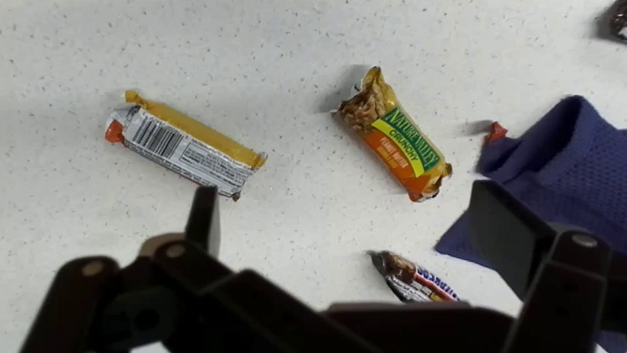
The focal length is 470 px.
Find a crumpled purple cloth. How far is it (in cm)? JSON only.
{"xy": [579, 174], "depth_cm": 37.0}
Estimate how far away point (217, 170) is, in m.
0.366
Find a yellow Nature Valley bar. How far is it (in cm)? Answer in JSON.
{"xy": [396, 139], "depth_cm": 36.1}
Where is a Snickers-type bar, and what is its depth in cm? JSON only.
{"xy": [413, 279], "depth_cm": 43.4}
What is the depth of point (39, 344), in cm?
8.3
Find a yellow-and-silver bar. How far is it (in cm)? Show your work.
Pixel: (189, 145)
Opposite edges: (113, 111), (250, 177)
Apparent size = √((250 − 113)² + (177 − 111)²) = 152 px
Actual size ≈ 11.7 cm
Depth = focal length × actual size ÷ apparent size = 470 × 11.7 ÷ 152 = 36.2 cm
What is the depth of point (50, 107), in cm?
36.0
